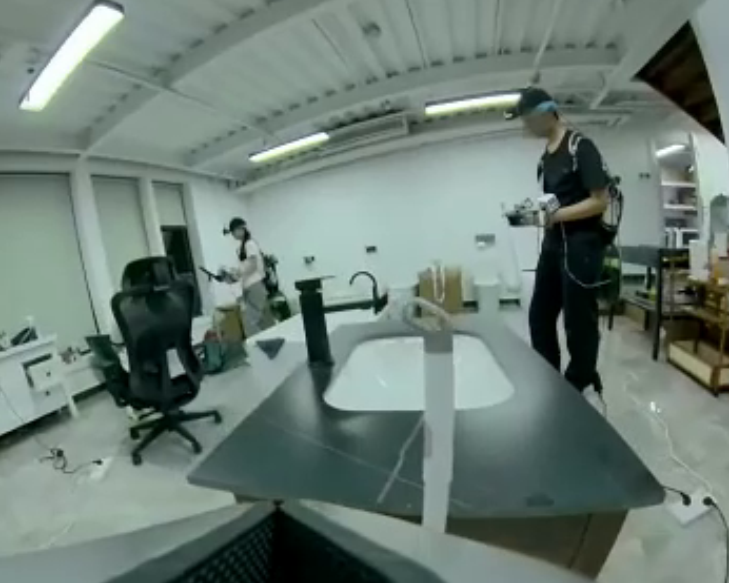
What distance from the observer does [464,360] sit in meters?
0.666

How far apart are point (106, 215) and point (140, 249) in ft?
1.979

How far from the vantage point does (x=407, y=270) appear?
4841mm

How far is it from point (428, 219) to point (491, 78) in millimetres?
2011

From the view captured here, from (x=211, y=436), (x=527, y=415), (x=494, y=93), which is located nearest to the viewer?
(x=527, y=415)

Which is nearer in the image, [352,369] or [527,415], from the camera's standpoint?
[527,415]

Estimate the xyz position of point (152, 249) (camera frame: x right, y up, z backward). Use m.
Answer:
(-2.643, 0.628, -3.499)

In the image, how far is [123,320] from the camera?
124.4cm

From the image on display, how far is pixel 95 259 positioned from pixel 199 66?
7.337 ft

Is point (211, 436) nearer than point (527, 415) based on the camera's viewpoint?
No

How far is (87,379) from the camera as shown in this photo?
7.718 ft

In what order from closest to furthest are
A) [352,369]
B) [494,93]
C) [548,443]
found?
1. [548,443]
2. [352,369]
3. [494,93]

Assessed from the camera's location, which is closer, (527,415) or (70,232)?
(527,415)

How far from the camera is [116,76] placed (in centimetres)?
196.0

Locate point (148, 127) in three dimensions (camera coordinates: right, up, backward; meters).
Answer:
(-2.186, 1.882, -2.804)

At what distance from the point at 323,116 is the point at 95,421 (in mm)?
3893

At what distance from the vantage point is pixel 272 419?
41.0 centimetres

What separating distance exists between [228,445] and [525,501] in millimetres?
332

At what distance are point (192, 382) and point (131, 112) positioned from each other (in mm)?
2539

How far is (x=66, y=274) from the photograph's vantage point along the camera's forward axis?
241.1 centimetres

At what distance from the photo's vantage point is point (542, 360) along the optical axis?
21.50 inches

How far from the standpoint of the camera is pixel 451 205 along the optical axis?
4.626m

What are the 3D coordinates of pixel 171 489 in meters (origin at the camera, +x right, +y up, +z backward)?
(-0.902, -0.954, -1.159)
